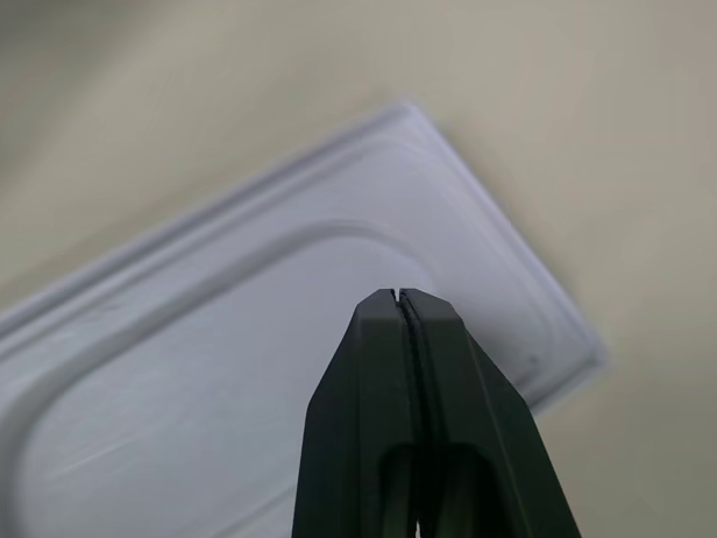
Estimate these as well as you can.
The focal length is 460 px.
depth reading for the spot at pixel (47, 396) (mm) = 111
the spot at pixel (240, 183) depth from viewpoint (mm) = 127
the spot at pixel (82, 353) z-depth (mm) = 114
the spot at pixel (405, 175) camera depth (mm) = 130
